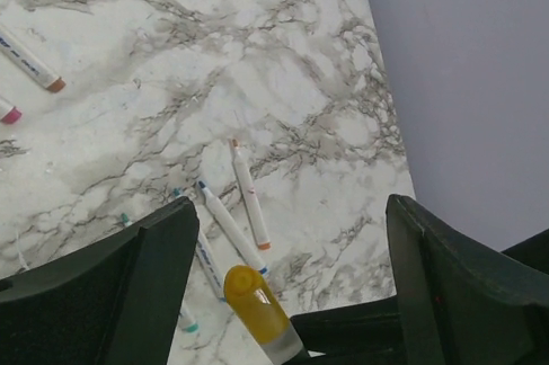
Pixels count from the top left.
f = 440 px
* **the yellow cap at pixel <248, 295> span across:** 1 cm
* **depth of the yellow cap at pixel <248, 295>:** 13 cm
